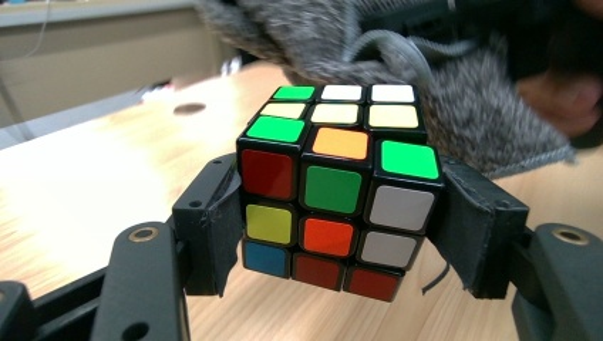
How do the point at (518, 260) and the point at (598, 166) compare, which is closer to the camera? The point at (518, 260).
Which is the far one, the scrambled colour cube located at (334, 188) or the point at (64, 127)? The point at (64, 127).
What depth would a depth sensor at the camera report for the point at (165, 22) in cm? About 157.0 cm.
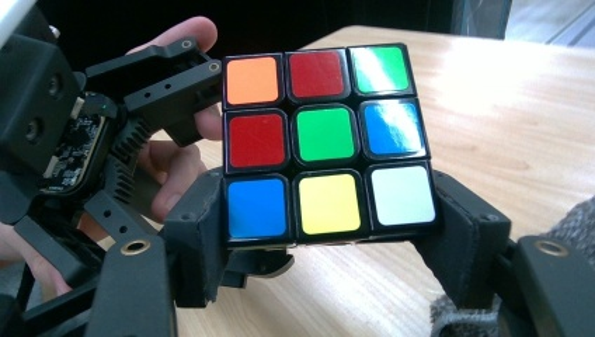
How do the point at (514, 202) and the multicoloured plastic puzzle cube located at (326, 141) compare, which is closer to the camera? The multicoloured plastic puzzle cube located at (326, 141).
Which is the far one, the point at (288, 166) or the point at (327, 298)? The point at (327, 298).
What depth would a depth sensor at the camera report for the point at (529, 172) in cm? About 24.1 cm.
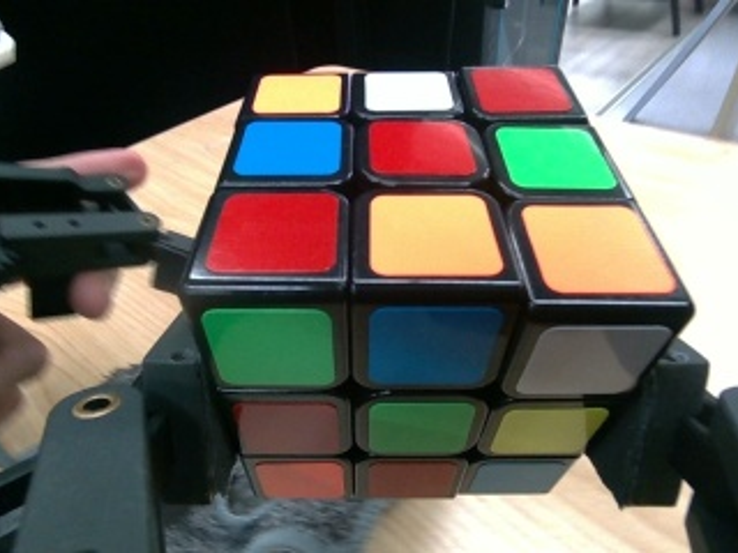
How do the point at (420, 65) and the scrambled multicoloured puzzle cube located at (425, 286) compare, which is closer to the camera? The scrambled multicoloured puzzle cube located at (425, 286).
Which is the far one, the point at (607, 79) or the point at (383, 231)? The point at (607, 79).
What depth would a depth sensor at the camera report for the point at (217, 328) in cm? About 6.2 cm.
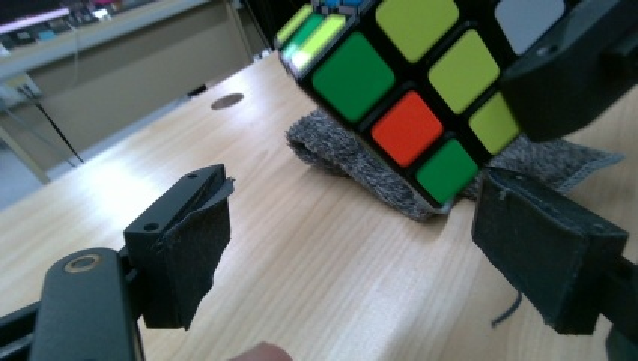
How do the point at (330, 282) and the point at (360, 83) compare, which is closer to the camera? The point at (360, 83).
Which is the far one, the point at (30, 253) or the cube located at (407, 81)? The point at (30, 253).
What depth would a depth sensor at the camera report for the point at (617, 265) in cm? About 6.4 cm.
